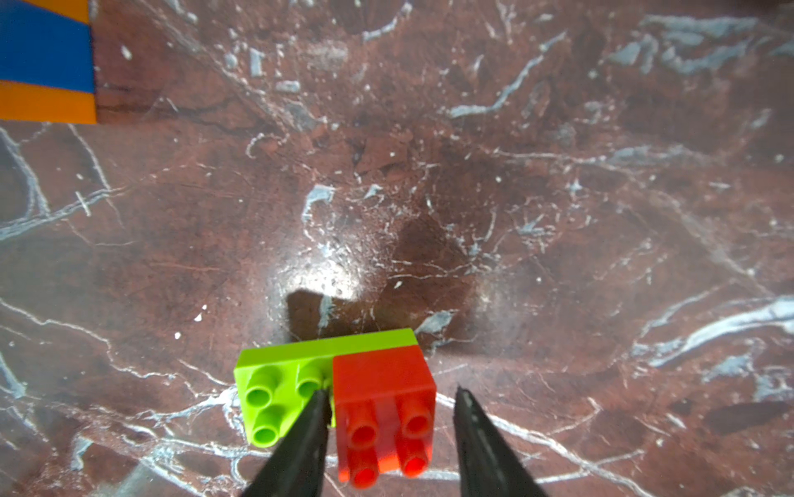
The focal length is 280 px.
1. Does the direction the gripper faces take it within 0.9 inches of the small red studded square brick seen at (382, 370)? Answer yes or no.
yes
